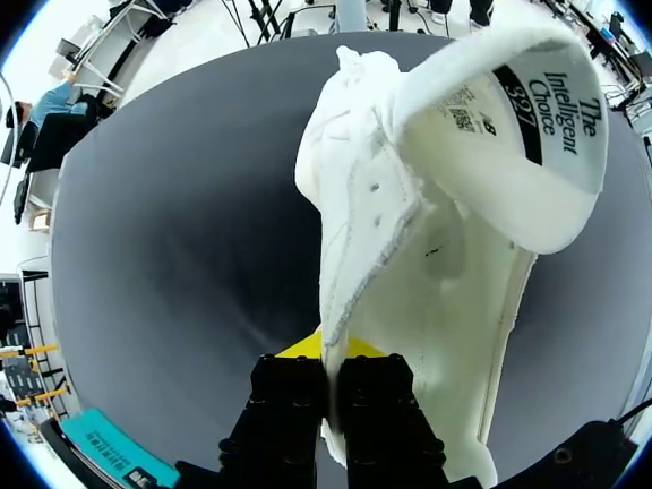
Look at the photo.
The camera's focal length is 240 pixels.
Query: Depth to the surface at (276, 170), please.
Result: approx. 210mm
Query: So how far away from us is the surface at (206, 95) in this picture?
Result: approx. 237mm
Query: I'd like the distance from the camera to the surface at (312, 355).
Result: approx. 94mm
